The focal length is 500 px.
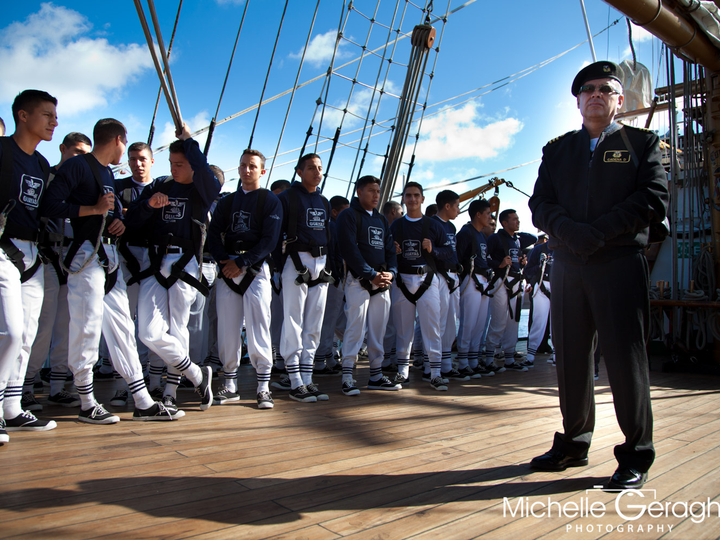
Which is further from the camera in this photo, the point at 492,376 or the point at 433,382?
the point at 492,376

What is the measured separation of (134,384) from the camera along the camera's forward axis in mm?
2933

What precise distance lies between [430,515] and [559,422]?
179 centimetres

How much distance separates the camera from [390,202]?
21.1ft

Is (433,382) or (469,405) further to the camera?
(433,382)

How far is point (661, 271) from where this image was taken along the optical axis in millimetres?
8344

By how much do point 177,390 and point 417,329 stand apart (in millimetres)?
3213

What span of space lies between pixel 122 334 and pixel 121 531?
5.27ft

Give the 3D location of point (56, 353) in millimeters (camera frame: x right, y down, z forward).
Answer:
(-2003, 554, 3271)

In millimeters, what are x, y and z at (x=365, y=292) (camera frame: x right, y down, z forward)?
(44, 187, 4189)

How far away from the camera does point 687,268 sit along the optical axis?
733cm

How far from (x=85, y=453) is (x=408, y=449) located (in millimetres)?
1506

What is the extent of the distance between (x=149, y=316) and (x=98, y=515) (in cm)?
157

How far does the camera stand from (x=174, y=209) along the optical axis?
3252 millimetres

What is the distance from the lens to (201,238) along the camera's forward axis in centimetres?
329

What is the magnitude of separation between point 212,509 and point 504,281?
4.61 meters

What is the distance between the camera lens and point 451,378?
5.08 m

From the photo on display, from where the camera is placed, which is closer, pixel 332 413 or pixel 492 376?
pixel 332 413

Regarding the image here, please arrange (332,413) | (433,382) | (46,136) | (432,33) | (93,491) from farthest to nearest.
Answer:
1. (432,33)
2. (433,382)
3. (332,413)
4. (46,136)
5. (93,491)

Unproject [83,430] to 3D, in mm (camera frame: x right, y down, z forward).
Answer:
(-1466, 852, 2631)

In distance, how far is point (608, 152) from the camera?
7.20 ft

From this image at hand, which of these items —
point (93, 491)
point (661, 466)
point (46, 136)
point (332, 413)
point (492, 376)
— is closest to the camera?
point (93, 491)

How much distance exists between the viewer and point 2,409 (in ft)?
8.10
